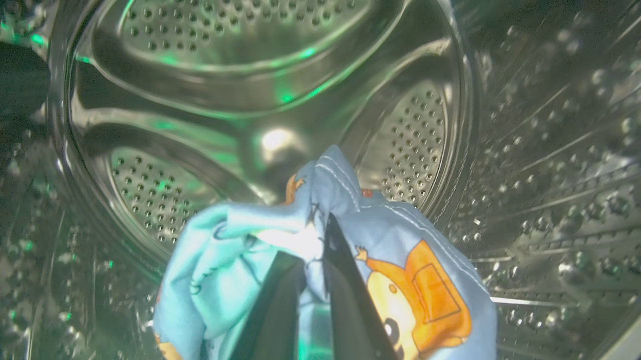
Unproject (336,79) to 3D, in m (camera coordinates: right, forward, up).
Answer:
(0.019, 0.291, 0.137)

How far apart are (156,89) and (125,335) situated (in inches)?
10.65

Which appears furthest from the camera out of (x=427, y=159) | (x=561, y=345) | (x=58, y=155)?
(x=427, y=159)

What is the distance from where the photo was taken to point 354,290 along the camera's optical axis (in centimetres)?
6.5

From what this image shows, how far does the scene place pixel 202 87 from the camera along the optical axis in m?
0.28

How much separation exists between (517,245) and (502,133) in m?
0.12

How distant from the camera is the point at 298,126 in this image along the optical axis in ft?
1.01

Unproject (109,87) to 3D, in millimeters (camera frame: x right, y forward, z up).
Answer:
(-228, 254, 116)

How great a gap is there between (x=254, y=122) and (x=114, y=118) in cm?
15.5

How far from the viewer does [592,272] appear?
7.05 inches

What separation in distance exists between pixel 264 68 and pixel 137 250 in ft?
0.94

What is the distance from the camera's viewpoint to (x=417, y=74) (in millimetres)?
306

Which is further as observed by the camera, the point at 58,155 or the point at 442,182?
the point at 442,182

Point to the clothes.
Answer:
(411, 250)

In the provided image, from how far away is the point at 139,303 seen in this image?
0.942 feet

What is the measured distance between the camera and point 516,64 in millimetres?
240

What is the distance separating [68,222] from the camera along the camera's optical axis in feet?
0.82
